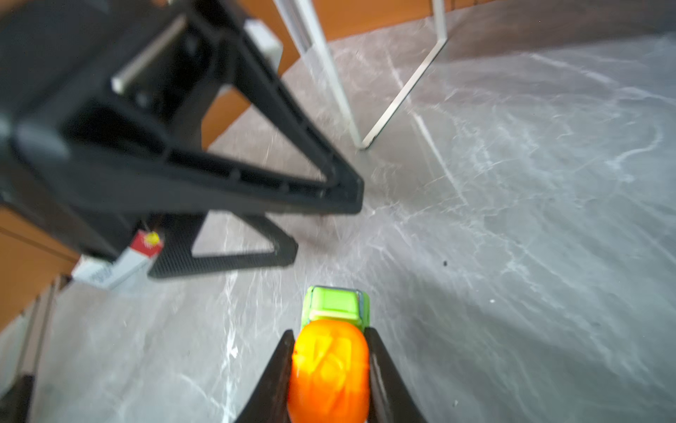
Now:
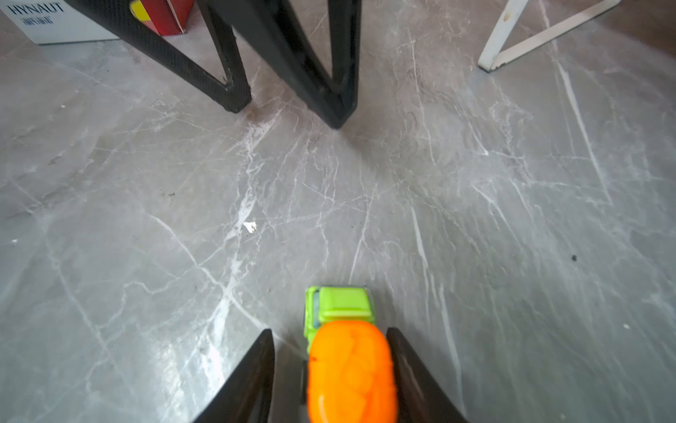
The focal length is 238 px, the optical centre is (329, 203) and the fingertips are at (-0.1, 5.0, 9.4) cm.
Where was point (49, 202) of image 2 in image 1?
[123, 396]
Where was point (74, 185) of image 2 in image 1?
[135, 376]
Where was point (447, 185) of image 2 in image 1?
[351, 252]
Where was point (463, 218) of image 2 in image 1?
[365, 273]
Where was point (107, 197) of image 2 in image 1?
[153, 375]
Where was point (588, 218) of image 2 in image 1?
[451, 224]
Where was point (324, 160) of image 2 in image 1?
[272, 278]
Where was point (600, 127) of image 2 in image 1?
[449, 145]
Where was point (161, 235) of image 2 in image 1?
[185, 387]
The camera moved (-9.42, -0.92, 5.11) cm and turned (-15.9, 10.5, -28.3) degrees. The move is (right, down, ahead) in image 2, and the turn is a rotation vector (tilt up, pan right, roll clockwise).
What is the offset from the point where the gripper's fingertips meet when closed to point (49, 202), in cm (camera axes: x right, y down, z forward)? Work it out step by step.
Same point in image 1: (123, 396)
Lens distortion: small, but non-square pixels can throw off triangulation
Depth by eye ≈ 14.0 cm
Right of the camera = (x - centre x) × depth / focal length = (49 - 329) × 14.0 / 238 = -16.5 cm
Down from the camera = (y - centre y) × depth / focal length = (202 - 203) × 14.0 / 238 = -0.1 cm
From the fingertips = (right, down, depth) - fingertips = (-16.5, -0.1, 14.0) - (-0.1, 5.0, 9.4) = (-16.4, -5.1, 4.6) cm
Is that point where the fingertips would close? no
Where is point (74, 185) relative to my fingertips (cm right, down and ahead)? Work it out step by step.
Same point in image 1: (135, 376)
Lens distortion: small, but non-square pixels can throw off triangulation
Depth by eye ≈ 14.5 cm
Right of the camera = (x - centre x) × depth / focal length = (74 - 329) × 14.5 / 238 = -15.5 cm
Down from the camera = (y - centre y) × depth / focal length = (185 - 203) × 14.5 / 238 = -1.1 cm
From the fingertips = (right, down, depth) - fingertips = (-15.5, -1.1, 14.5) - (-0.1, 5.0, 9.4) = (-15.4, -6.1, 5.1) cm
Is that point where the fingertips would close? no
